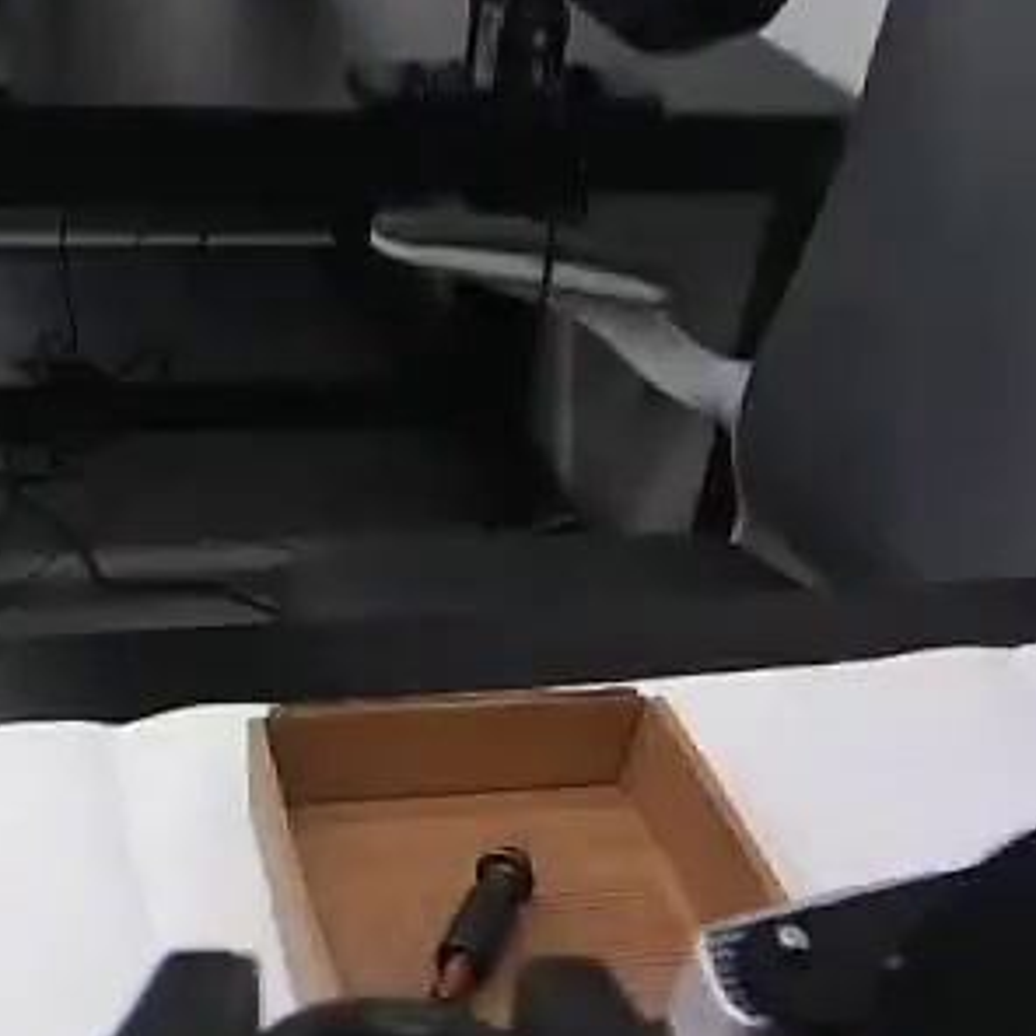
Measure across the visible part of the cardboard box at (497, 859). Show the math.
True size ≈ 15.9 cm
Edges: (268, 869), (758, 848)
Size in pixels = sqrt((758 - 268)^2 + (869 - 848)^2) = 490 px
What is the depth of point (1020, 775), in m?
0.680
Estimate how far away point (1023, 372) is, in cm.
111.6
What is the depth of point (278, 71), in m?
1.439
